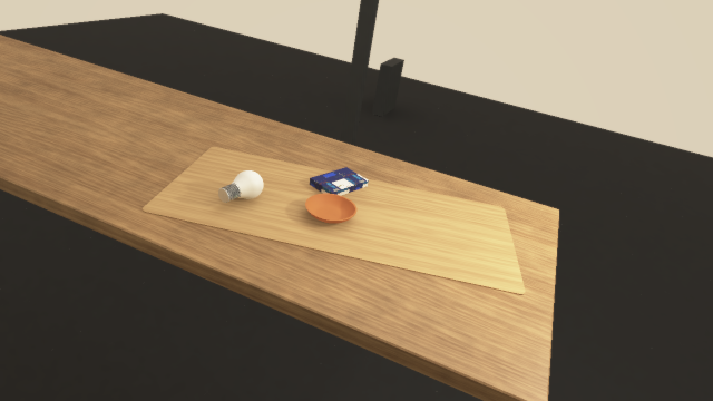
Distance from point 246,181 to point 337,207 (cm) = 15.9
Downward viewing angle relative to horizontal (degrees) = 30
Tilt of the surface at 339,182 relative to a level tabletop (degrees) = 0
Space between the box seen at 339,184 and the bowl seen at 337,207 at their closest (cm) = 1.3
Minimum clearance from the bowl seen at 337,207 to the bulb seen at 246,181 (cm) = 7.7
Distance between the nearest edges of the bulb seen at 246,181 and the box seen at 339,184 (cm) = 10.0
